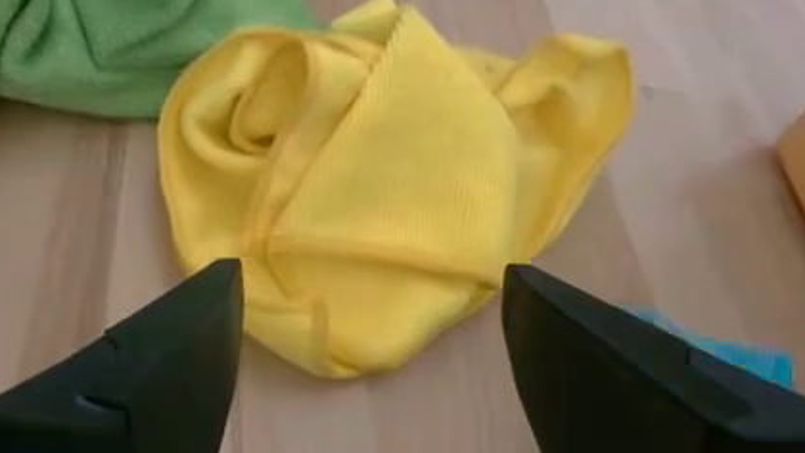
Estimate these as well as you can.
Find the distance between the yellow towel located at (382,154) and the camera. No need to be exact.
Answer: About 22 cm
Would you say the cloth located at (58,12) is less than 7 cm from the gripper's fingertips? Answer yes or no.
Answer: No
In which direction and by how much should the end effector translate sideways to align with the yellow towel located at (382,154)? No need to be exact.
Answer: 1 cm to the right
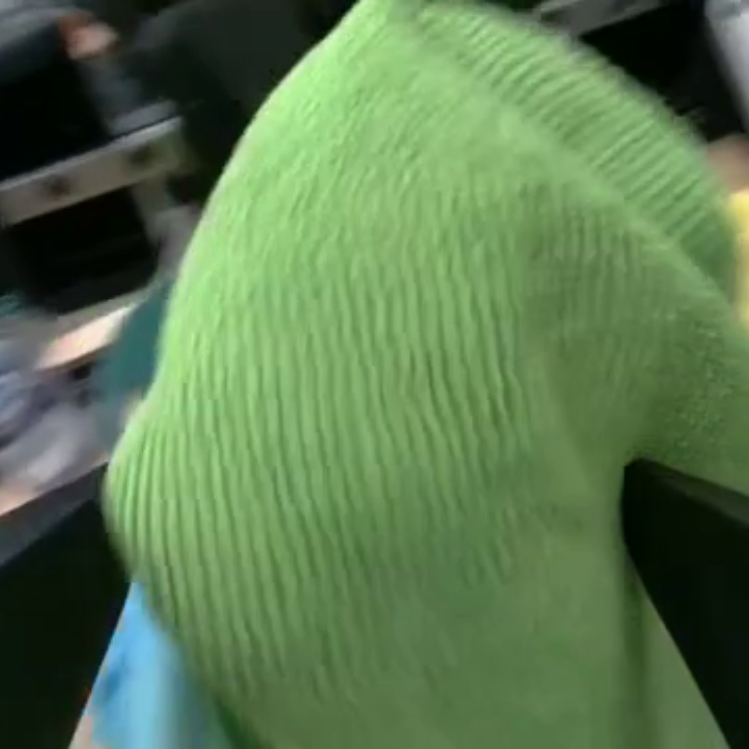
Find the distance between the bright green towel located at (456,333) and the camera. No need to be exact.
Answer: About 8 cm
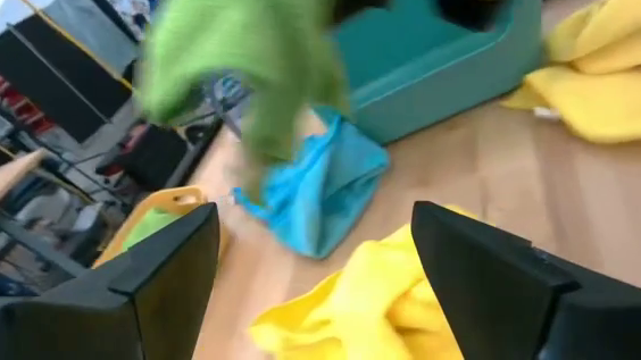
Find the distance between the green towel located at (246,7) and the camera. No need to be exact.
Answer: About 15 cm
